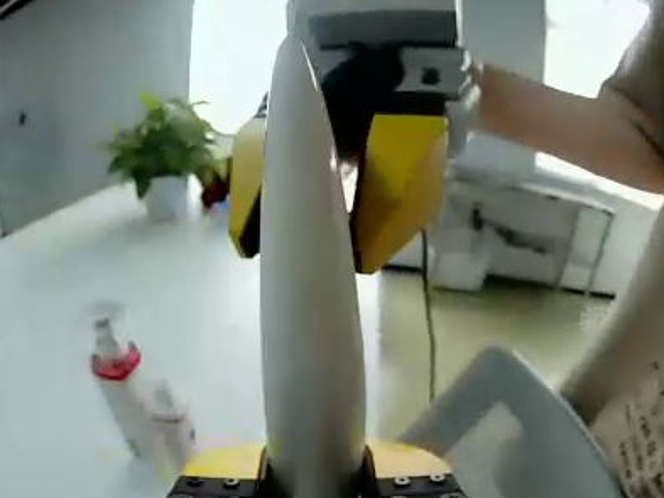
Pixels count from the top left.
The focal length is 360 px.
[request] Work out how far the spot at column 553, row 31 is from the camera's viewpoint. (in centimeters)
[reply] 167.0
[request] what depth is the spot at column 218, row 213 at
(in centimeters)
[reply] 91.7
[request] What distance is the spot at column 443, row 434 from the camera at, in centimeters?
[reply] 27.3
